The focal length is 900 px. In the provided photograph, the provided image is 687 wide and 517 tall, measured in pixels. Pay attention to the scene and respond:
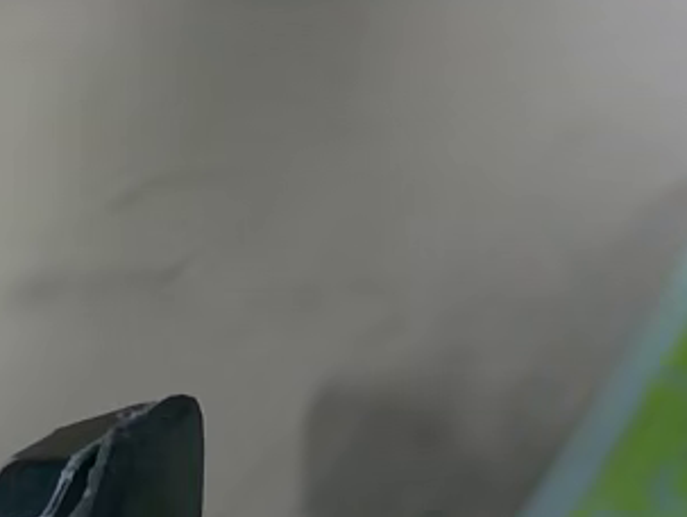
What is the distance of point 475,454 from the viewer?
112 mm

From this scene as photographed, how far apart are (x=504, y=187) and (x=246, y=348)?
0.141 ft

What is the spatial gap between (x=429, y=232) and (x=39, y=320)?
5.9cm

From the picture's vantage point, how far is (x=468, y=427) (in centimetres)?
11.4

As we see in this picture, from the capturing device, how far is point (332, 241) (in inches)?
5.08

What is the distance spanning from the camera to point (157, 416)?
0.281 ft

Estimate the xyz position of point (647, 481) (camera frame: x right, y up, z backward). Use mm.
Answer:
(37, -27, -107)

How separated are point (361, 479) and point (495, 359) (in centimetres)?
2.4

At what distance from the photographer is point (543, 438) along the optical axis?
111 mm

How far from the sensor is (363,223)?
129 mm

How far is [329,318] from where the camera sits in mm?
125

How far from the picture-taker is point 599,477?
10.8 centimetres

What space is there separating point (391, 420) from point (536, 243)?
3.2 centimetres

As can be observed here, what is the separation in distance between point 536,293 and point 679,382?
0.022m

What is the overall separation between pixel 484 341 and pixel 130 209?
5.7 centimetres

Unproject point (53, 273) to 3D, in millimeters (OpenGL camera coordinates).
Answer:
(-44, -2, -135)

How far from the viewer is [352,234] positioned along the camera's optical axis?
0.129 m

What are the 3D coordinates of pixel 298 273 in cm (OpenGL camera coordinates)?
(-0.6, -0.2, -12.8)
